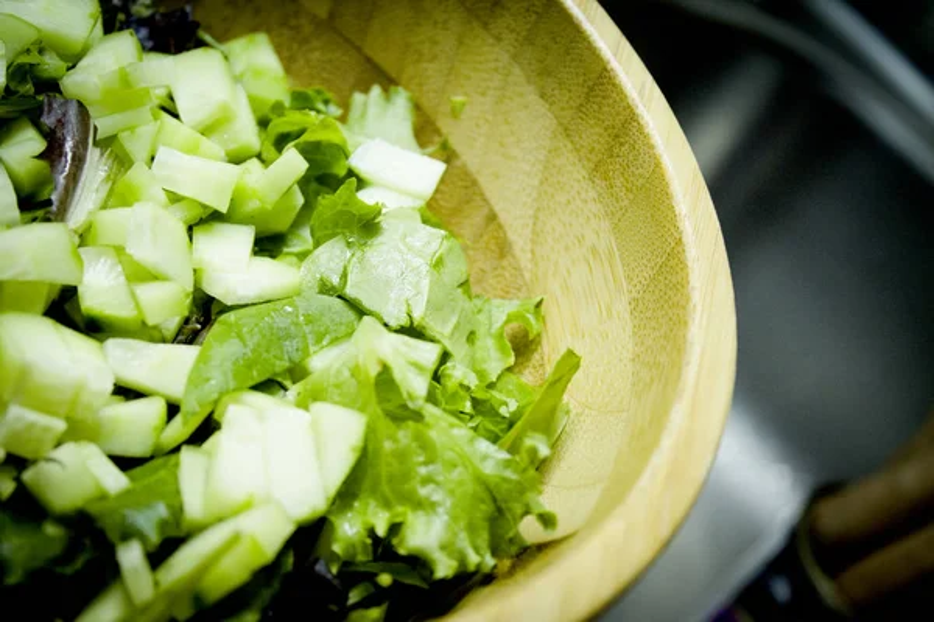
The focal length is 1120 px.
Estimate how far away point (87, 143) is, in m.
0.267
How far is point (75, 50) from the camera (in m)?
0.287
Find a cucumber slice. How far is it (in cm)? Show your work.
Location: (237, 465)
Opposite edges: (226, 517), (248, 408)
Apparent size = √((248 − 226)² + (517 − 408)²) = 111 px
True size ≈ 2.3 cm
Depth = focal length × true size / apparent size = 1120 × 2.3 / 111 = 23.2 cm
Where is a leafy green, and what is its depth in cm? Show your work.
Location: (544, 414)
Opposite edges: (522, 459), (575, 352)
Apparent size = √((575 − 522)² + (459 − 352)²) = 119 px
True size ≈ 2.8 cm
Depth = focal length × true size / apparent size = 1120 × 2.8 / 119 = 26.4 cm
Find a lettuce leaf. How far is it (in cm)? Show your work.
Location: (382, 117)
Opposite edges: (347, 114), (414, 120)
Apparent size = √((414 − 347)² + (120 − 114)²) = 67 px
True size ≈ 1.9 cm
Depth = focal length × true size / apparent size = 1120 × 1.9 / 67 = 31.8 cm
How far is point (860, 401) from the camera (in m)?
0.430
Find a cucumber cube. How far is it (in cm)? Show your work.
Location: (252, 282)
Opposite edges: (198, 285), (301, 279)
Apparent size = √((301 − 198)² + (285 − 279)²) = 103 px
True size ≈ 2.4 cm
Depth = focal length × true size / apparent size = 1120 × 2.4 / 103 = 26.1 cm
